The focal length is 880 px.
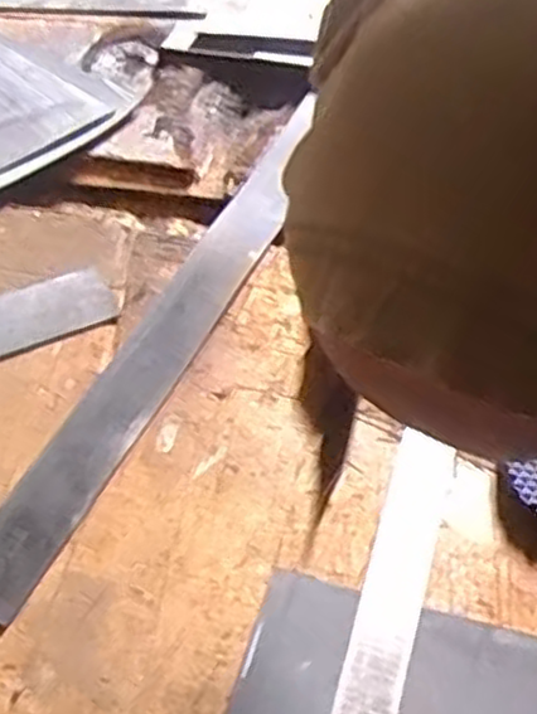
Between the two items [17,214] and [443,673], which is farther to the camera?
[17,214]

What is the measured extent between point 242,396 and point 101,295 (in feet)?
0.440

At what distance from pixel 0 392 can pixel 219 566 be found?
0.194 metres

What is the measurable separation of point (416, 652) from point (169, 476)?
0.586ft

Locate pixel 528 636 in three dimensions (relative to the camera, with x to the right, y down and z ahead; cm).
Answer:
(14.1, 15.2, 48.8)

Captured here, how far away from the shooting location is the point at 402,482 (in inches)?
21.36

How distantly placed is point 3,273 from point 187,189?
176 millimetres

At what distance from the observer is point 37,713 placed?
45.0cm

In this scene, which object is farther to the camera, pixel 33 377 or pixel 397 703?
pixel 33 377

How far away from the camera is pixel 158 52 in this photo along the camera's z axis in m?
0.839

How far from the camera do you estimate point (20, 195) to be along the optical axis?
2.277ft

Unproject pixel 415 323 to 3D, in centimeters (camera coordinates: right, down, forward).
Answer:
(3.0, -0.7, 18.5)

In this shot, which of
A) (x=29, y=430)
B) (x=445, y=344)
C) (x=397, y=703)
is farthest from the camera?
(x=29, y=430)

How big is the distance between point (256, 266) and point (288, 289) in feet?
0.099

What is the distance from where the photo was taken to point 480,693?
1.521 feet

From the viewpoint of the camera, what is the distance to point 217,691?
0.463 meters

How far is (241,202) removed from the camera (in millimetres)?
699

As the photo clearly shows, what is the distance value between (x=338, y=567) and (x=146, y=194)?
0.370 m

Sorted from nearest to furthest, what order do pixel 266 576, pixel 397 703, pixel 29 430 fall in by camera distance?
1. pixel 397 703
2. pixel 266 576
3. pixel 29 430

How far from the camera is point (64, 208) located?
70.8cm

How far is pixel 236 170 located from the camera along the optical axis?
0.744 m

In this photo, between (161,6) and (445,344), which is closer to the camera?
(445,344)

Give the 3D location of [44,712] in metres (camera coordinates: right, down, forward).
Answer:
(-0.116, 0.184, 0.451)
